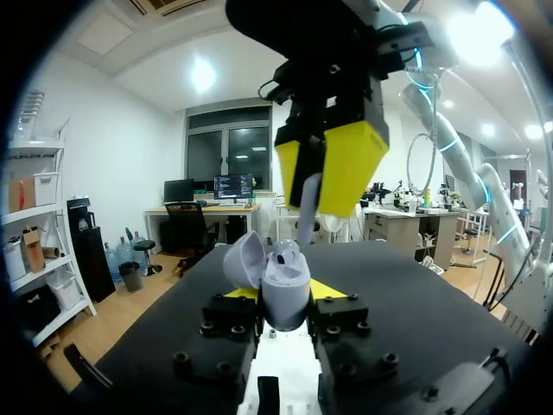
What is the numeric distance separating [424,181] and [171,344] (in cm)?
337.8

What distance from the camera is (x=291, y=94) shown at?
0.12 metres

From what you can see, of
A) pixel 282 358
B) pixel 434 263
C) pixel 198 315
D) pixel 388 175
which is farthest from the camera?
pixel 388 175

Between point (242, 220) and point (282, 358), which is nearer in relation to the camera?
point (282, 358)

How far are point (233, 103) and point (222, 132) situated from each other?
0.57m

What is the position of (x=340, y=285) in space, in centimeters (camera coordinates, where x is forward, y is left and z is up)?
(37.3, -12.7, -16.8)

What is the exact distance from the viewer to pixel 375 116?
0.06 meters

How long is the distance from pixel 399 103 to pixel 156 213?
417.4cm

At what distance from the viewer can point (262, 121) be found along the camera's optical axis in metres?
2.81

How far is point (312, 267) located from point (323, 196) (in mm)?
443

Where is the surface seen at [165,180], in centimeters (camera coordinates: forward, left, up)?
(253.1, 198.7, 52.0)

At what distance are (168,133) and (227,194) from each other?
1.67 m

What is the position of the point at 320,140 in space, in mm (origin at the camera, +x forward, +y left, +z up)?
(96, -21, 40)

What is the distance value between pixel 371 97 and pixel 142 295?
1999mm

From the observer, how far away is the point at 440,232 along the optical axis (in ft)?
4.45

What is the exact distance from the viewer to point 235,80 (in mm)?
1990

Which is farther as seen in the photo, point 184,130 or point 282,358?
point 184,130

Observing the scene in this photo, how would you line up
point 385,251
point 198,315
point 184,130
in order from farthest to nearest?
1. point 184,130
2. point 385,251
3. point 198,315

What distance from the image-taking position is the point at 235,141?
9.485ft

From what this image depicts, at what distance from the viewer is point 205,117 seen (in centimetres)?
282.6

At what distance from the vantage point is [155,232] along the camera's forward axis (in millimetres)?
2266

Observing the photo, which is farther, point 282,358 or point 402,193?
point 402,193

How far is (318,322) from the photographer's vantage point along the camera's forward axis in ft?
0.23
